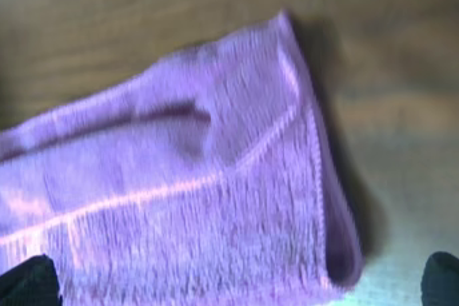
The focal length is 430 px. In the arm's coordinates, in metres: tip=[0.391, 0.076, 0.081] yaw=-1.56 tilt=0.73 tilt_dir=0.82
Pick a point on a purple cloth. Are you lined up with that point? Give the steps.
Purple cloth: at (164, 183)
Where the gripper would land if lowered straight down: (349, 234)
Gap right in the picture ≈ -0.085 m
Gap up in the picture ≈ 0.015 m
Picture right, in the arm's axes = (cos(yaw), sin(yaw)) = (cos(-1.56), sin(-1.56)) = (0.011, -1.000)
Picture up, in the arm's axes = (-sin(yaw), cos(yaw)) = (1.000, 0.011)
Move = gap right · picture right + gap up · picture up = -0.085 · (0.011, -1.000) + 0.015 · (1.000, 0.011) = (0.014, 0.085) m
New position = tip + move = (0.391, 0.076) + (0.014, 0.085) = (0.405, 0.161) m
Length of the move = √(0.014² + 0.085²) = 0.086 m
Lined up (within 0.02 m)? 0.086 ≥ 0.02, so no
